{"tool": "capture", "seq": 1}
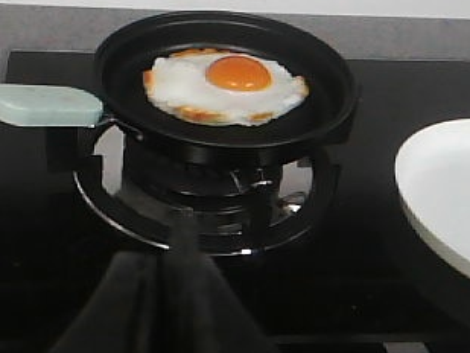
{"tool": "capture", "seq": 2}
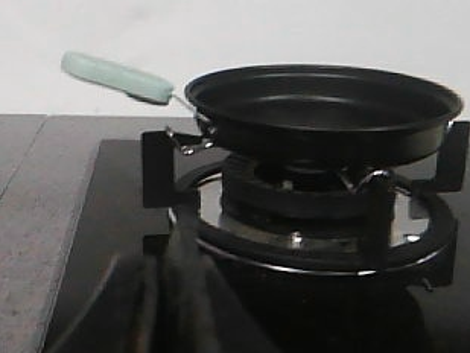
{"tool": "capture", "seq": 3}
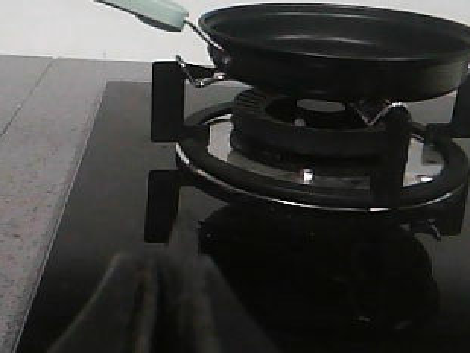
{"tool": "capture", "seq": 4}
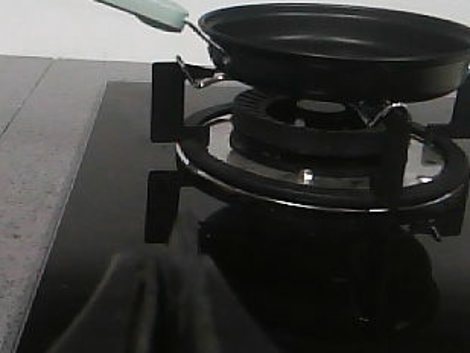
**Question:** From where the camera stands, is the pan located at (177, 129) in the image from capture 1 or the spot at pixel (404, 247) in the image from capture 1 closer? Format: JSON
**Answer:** {"estimate": "pan located at (177, 129) in the image from capture 1"}

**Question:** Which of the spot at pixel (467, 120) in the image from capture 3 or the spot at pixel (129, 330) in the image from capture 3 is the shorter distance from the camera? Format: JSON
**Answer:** {"estimate": "spot at pixel (129, 330) in the image from capture 3"}

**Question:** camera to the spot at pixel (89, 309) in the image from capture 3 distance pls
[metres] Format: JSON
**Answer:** {"estimate_m": 0.101}

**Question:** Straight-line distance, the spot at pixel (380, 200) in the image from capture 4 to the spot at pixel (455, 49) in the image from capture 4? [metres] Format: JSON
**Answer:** {"estimate_m": 0.115}

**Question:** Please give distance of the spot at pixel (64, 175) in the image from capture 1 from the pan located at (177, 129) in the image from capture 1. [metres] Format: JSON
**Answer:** {"estimate_m": 0.126}

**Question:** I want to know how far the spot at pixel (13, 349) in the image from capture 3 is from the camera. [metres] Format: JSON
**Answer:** {"estimate_m": 0.275}

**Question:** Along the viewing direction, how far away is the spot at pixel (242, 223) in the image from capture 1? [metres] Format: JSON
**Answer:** {"estimate_m": 0.467}

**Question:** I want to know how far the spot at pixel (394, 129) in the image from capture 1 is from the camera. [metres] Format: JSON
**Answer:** {"estimate_m": 0.599}

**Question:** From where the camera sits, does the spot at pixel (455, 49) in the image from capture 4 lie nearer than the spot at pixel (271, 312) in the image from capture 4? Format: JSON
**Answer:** {"estimate": false}

